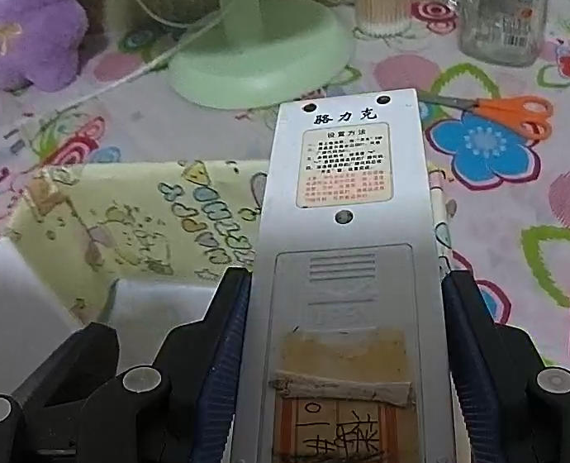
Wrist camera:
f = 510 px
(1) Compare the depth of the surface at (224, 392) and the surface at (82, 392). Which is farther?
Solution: the surface at (82, 392)
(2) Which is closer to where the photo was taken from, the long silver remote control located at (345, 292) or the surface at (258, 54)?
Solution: the long silver remote control located at (345, 292)
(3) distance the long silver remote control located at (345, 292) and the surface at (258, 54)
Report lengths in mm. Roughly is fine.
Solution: about 348 millimeters
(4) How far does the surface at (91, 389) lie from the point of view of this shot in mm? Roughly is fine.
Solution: about 120 millimeters
